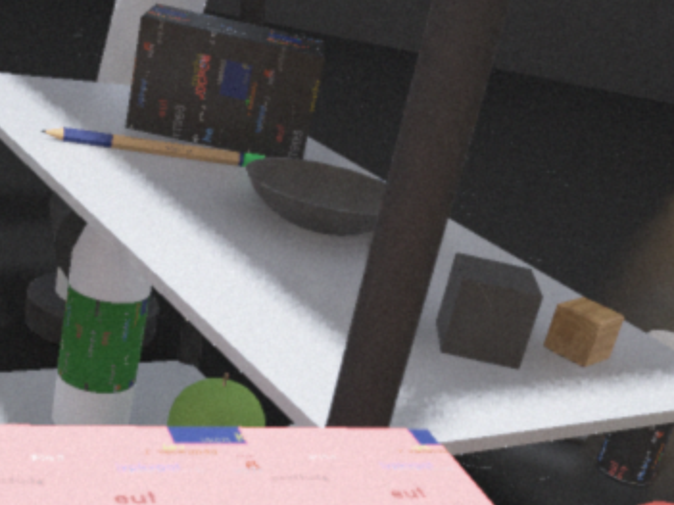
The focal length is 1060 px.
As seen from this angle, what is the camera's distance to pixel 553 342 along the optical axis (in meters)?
0.492

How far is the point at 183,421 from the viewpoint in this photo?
0.757 m

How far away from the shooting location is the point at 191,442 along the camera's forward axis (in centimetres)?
25.5

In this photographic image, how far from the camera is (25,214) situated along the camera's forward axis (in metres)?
1.244

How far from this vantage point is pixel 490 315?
0.456 metres

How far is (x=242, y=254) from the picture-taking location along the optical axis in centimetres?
52.5

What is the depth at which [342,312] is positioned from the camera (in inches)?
18.98

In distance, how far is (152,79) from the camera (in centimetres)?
69.3
